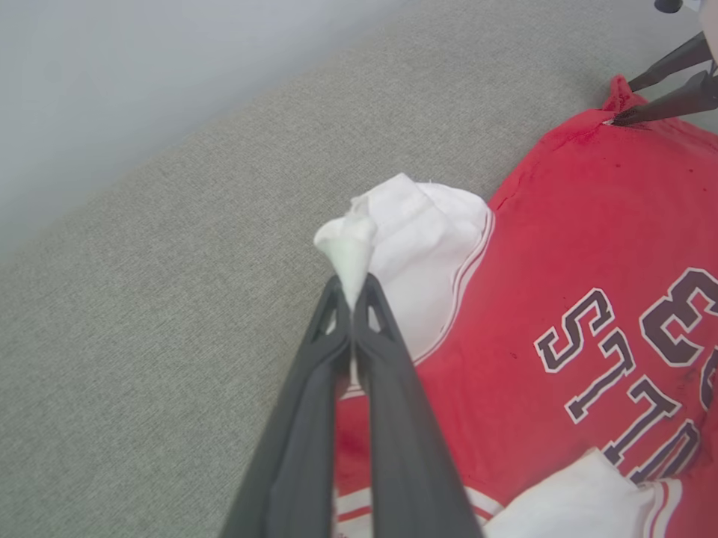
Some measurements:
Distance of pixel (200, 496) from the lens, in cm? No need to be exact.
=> Approximately 21 cm
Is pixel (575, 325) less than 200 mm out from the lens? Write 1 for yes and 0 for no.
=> 0
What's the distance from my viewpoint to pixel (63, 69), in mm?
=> Approximately 340 mm
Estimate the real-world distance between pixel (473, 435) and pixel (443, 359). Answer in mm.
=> Approximately 46 mm
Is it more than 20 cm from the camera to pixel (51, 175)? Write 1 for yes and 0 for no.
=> 1
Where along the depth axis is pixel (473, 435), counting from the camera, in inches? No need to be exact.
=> Approximately 8 in
